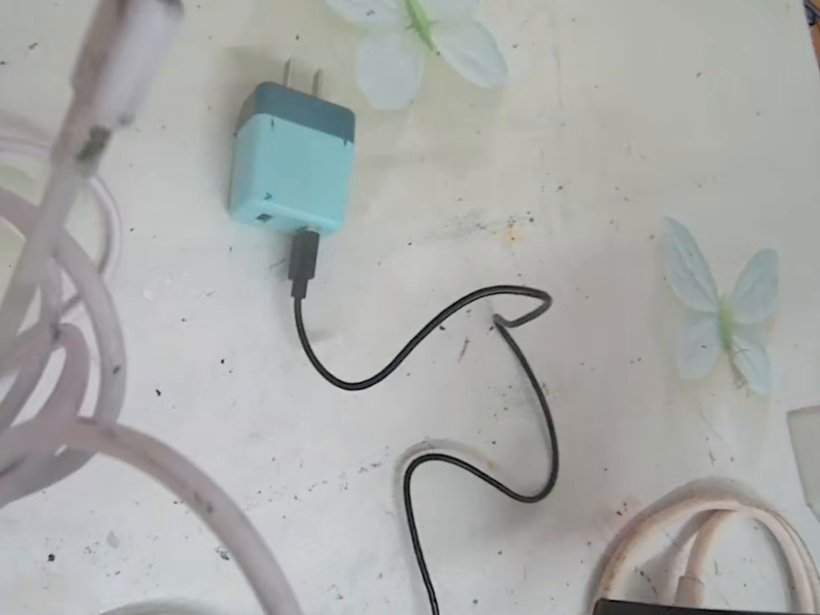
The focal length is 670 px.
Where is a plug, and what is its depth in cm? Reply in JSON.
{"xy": [292, 165], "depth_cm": 24.2}
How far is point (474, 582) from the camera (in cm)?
28.8
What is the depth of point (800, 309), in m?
0.417
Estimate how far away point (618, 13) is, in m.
0.372
